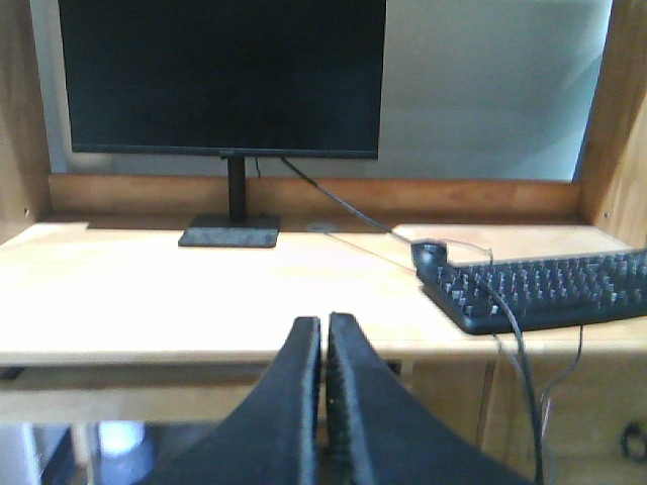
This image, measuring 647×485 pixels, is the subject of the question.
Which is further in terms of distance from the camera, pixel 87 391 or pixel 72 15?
pixel 72 15

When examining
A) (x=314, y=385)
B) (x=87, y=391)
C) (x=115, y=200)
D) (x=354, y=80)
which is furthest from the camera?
(x=115, y=200)

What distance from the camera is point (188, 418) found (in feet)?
2.031

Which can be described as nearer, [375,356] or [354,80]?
[375,356]

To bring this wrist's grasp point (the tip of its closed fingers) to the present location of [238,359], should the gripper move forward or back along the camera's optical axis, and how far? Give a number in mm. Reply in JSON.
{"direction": "forward", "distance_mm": 467}

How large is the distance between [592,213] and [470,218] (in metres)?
0.261

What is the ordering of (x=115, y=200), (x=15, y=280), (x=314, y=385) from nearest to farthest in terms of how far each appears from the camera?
1. (x=314, y=385)
2. (x=15, y=280)
3. (x=115, y=200)

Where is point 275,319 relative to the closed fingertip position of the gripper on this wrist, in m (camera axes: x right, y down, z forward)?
(-0.067, 0.091, 0.524)

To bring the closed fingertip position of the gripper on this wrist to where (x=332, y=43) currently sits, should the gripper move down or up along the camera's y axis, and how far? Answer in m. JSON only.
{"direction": "up", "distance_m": 0.338}

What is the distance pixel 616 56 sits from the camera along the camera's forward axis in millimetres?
1011

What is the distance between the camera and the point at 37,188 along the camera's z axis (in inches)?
38.63

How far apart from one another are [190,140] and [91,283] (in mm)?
298

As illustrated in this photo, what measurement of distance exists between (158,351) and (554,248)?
728 millimetres

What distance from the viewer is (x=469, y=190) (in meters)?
1.097

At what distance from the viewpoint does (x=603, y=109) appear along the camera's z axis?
105.0 cm

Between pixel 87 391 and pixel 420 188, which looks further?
pixel 420 188

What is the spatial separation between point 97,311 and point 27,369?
0.098 meters

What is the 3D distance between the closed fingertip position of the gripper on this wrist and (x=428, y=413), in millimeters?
46

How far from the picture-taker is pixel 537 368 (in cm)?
62.4

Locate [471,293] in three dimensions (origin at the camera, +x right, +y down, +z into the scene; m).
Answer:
(0.191, 0.090, 0.668)

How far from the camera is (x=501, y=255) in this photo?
35.22 inches

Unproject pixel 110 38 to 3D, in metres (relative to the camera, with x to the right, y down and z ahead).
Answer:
(-0.352, -0.305, 0.816)

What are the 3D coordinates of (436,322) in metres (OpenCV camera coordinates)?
(0.140, 0.125, 0.647)

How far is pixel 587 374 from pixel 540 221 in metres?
0.502

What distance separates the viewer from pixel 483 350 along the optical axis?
60.7cm

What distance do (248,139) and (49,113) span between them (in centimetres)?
44.1

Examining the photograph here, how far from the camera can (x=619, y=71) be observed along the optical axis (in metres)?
1.004
